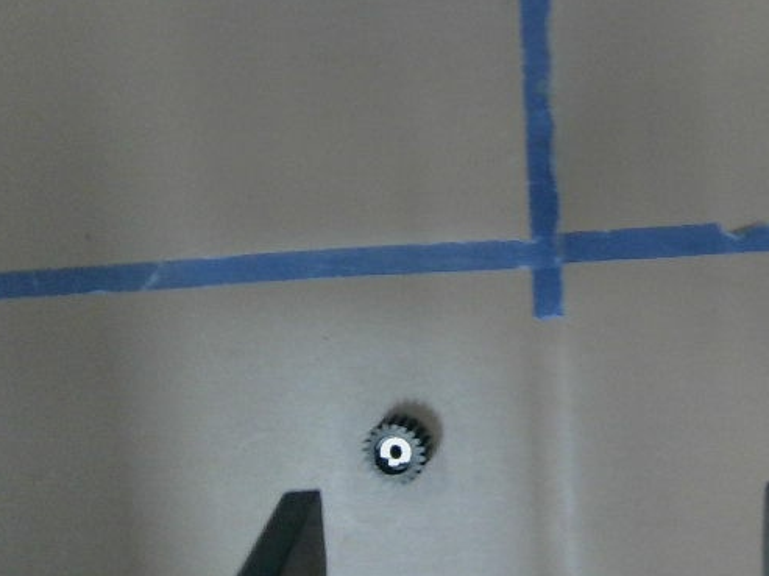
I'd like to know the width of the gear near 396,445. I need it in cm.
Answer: approximately 2.3 centimetres
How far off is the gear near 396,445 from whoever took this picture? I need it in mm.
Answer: approximately 247 millimetres
